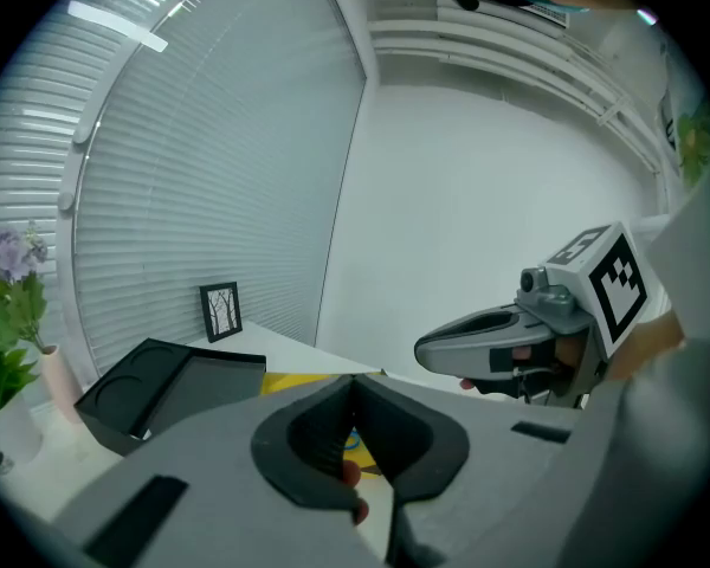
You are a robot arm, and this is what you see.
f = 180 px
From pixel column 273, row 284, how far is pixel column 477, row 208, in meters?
1.173 meters or so.
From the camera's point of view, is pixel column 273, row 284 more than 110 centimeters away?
Nope.
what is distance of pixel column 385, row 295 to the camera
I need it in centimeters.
Its depth is about 107.3 centimeters.
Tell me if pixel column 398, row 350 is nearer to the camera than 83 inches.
Yep.
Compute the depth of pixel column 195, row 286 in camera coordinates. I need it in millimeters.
It's roughly 384 millimeters from the lens.
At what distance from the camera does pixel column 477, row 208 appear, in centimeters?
Maybe 90.6 centimeters.
